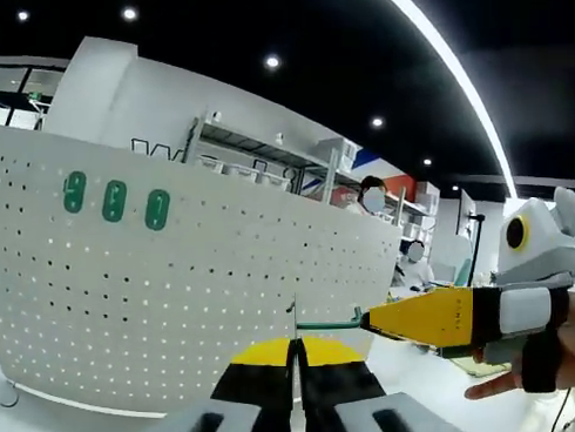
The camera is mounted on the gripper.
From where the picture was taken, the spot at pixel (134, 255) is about 23.6 cm away.
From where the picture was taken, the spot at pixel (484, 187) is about 426.1 cm away.
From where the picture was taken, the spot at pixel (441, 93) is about 234.6 cm away.
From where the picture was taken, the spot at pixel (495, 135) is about 201.3 cm away.
